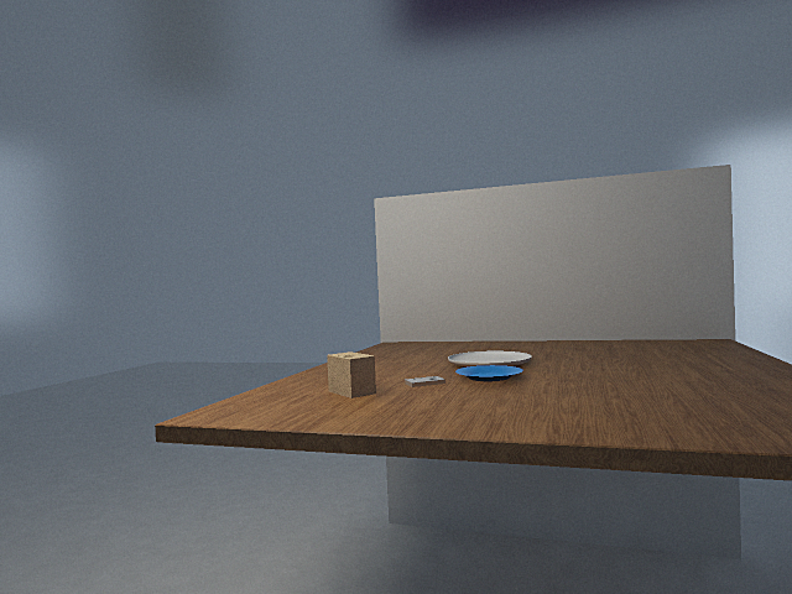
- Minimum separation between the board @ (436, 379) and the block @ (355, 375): 8.5 centimetres
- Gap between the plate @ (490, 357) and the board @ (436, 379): 13.6 centimetres
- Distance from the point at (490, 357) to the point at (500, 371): 23.8 centimetres
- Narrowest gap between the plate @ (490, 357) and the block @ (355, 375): 29.1 centimetres
